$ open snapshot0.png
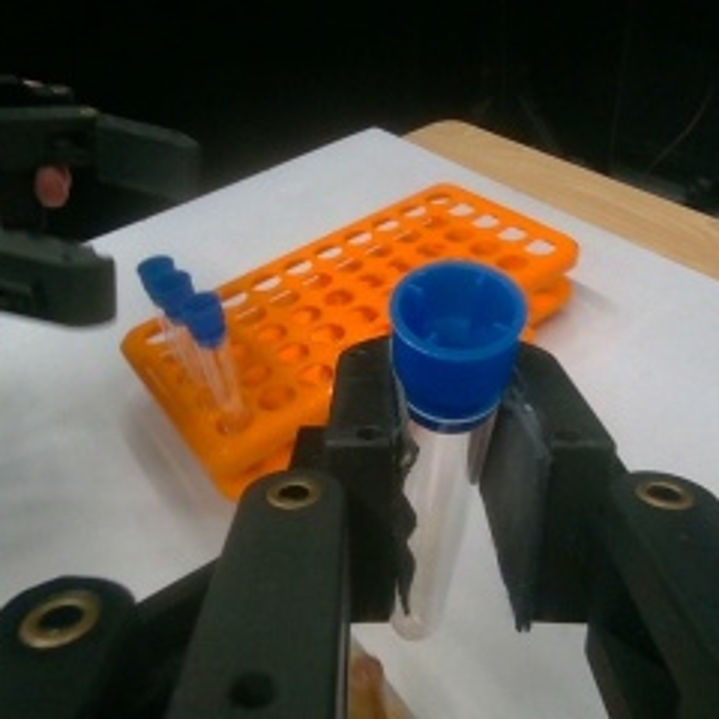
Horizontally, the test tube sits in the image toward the left.
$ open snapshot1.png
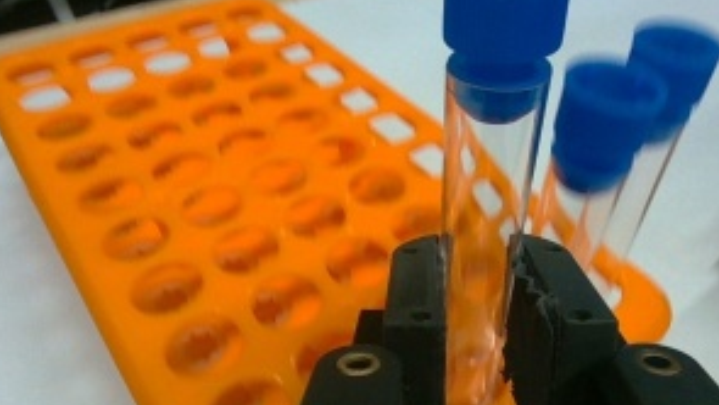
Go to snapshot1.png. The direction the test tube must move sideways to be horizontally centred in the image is left.
